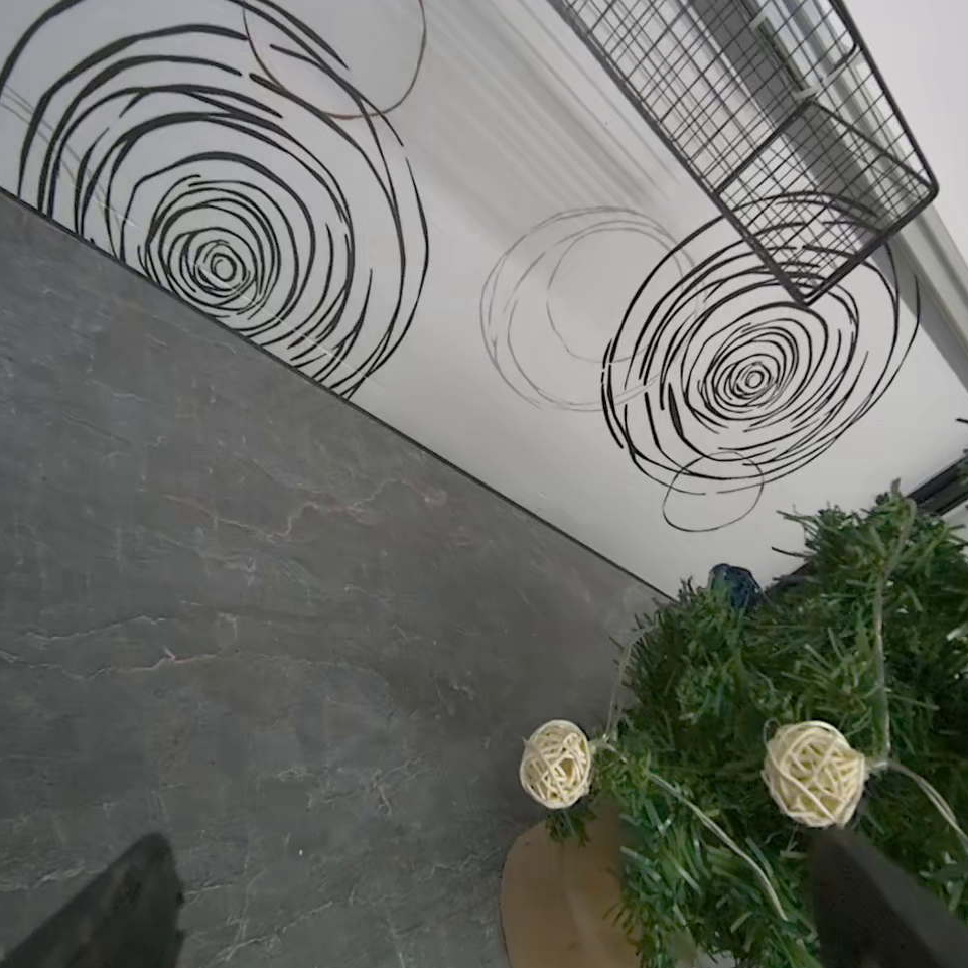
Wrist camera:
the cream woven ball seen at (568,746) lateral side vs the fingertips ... Right
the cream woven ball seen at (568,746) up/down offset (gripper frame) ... Down: 2.9 in
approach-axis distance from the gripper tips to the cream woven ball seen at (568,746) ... 3.2 in
